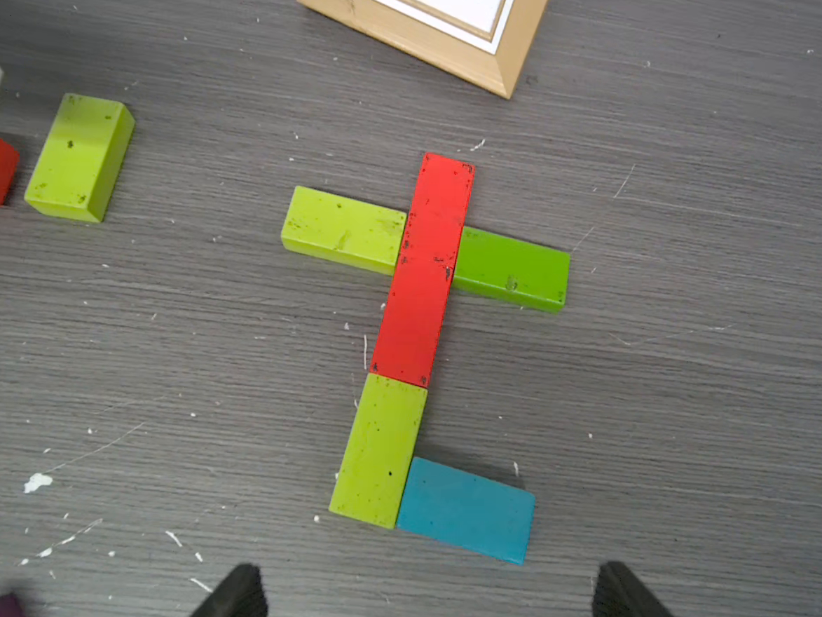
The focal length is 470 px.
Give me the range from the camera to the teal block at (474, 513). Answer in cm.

20.6 centimeters

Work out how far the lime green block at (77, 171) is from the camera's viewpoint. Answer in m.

0.234 meters

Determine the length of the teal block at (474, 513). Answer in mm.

57 millimeters

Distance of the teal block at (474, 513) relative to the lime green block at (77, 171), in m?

0.246 meters

